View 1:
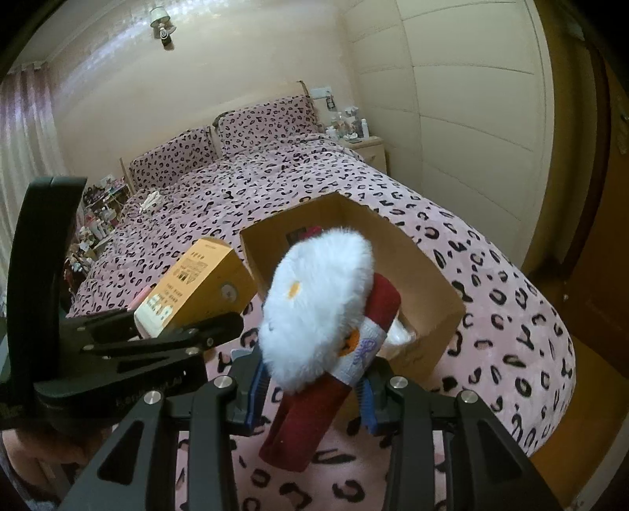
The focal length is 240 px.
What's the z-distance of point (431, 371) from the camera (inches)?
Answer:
9.6 inches
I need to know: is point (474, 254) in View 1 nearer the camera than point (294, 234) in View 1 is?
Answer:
nope
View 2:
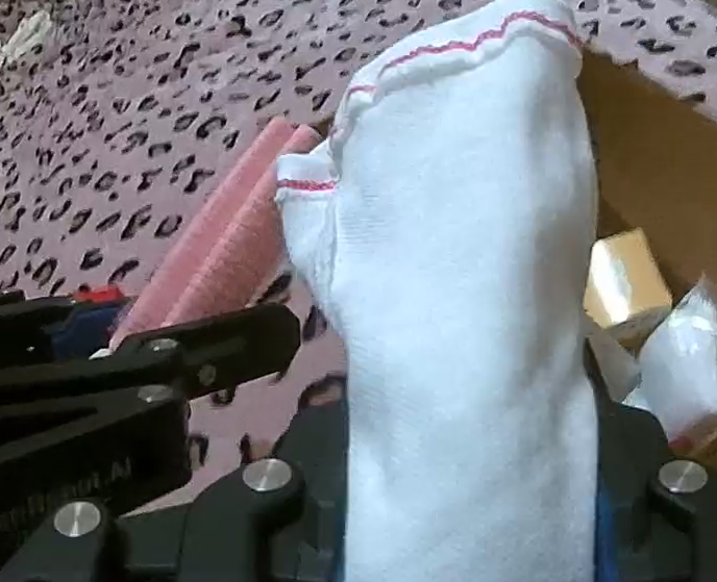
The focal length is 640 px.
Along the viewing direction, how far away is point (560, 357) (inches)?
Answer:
3.5 inches
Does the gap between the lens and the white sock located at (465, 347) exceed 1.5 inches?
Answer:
yep
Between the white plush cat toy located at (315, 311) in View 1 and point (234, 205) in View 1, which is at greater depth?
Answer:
point (234, 205) in View 1
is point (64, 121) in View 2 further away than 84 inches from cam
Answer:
nope
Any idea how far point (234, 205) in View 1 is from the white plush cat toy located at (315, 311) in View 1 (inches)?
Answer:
31.5 inches
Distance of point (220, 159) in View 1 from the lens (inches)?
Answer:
56.9 inches
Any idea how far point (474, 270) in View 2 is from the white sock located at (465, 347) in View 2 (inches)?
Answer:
0.5 inches
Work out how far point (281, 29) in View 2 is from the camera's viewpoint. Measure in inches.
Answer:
33.4 inches
